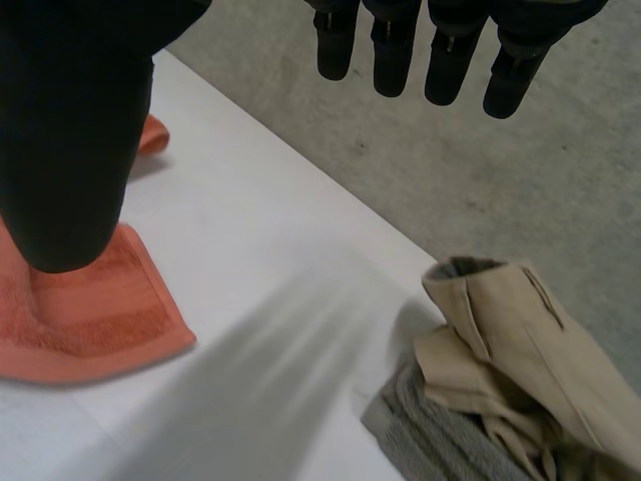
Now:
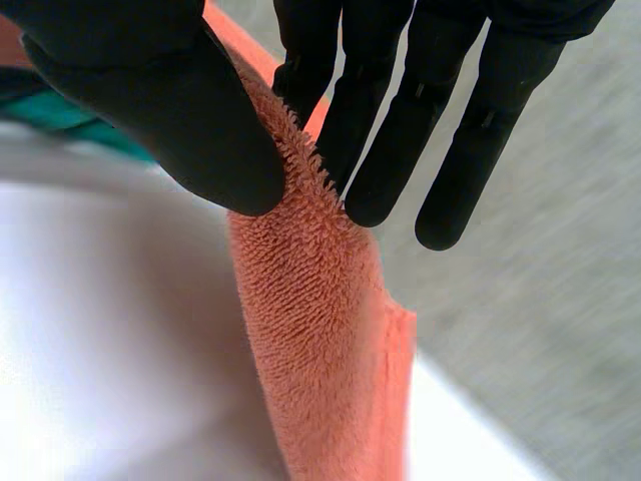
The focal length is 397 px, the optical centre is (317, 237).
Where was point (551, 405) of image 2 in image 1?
[440, 210]
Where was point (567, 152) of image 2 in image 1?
out of view
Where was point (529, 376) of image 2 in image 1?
[423, 189]
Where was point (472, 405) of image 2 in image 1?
[379, 219]
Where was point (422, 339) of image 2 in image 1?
[337, 171]
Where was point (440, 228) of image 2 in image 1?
moved
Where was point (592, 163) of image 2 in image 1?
out of view
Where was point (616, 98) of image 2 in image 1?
out of view
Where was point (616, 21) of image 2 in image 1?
out of view
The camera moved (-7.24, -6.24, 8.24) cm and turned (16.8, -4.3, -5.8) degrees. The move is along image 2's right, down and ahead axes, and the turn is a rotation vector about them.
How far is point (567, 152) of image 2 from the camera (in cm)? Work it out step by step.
Match in image 1: out of view, so can't triangulate
Estimated depth ≈ 52.4 cm
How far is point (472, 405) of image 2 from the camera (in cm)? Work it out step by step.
Match in image 1: (379, 219)
Lens distortion: small
Without the rotation = (379, 219) rotated by (-16.8, 4.3, 5.8) degrees = (408, 346)
Parallax in x = 408 − 472 = -64 px
Pixels from centre = 408 − 317 = 91 px
Depth = (focal length × move right − pixels from centre × move ahead) / parallax = (397 × (-7.24) − 91 × 8.24) / (-64) = (-2874.28 − 749.84) / (-64) = -3624.12 / (-64) = 56.6 cm
